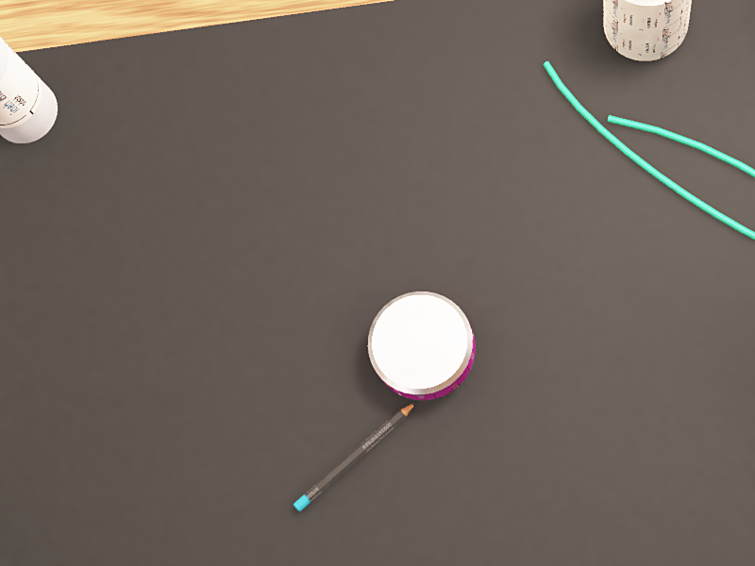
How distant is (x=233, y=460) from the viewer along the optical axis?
1249 millimetres

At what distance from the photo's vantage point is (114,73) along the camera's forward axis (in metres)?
1.353

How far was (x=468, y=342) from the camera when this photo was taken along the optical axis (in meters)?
1.210

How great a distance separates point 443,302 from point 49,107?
15.66 inches

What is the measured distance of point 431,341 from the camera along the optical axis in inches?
47.78

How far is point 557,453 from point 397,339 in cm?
15.7

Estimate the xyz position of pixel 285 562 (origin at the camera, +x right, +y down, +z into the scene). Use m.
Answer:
(-0.074, 0.226, 1.222)

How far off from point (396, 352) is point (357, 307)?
0.070 m

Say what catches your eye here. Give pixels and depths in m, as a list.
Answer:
- pencil (352, 457): 1.227 m

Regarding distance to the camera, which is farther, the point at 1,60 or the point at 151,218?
the point at 151,218

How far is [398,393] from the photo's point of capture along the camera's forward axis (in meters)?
1.233

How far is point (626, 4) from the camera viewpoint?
118.1 cm

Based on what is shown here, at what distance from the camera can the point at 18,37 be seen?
2.403m

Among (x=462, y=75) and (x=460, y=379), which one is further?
(x=462, y=75)

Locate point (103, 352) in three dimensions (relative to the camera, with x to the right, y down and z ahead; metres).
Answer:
(-0.233, 0.059, 1.289)

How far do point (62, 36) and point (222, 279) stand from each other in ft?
4.014

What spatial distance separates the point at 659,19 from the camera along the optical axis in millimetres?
1196
